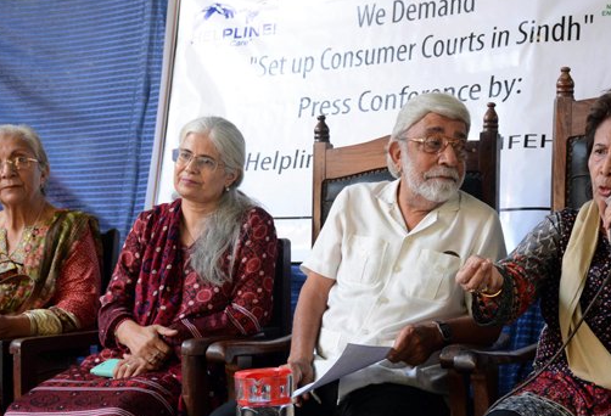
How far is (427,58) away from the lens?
3334mm

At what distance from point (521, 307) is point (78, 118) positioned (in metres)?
2.39

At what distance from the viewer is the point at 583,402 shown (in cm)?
224

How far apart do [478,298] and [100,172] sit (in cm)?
218

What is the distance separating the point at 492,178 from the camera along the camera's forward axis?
2817 mm

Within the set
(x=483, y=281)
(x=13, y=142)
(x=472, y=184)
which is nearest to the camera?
(x=483, y=281)

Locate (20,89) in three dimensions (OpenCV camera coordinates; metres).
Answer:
(-1.20, -0.50, 4.27)

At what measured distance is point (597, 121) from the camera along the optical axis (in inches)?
95.6

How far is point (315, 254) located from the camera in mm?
2774

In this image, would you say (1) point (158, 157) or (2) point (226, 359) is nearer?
(2) point (226, 359)

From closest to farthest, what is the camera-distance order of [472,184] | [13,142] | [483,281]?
[483,281] → [472,184] → [13,142]

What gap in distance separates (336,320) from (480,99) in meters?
0.96

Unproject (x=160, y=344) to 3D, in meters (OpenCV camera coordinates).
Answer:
(-0.41, 0.39, 2.84)

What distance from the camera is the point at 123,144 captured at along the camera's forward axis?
4066 millimetres

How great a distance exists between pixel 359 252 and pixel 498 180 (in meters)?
0.47

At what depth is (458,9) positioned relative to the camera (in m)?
3.29

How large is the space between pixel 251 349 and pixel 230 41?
1488mm

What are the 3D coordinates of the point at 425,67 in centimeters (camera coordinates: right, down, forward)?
(40, -47, 333)

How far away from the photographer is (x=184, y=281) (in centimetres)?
299

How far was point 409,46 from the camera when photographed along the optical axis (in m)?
3.37

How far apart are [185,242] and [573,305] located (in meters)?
1.23

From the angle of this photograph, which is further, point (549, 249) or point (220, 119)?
point (220, 119)

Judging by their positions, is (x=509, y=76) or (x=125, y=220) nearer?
(x=509, y=76)
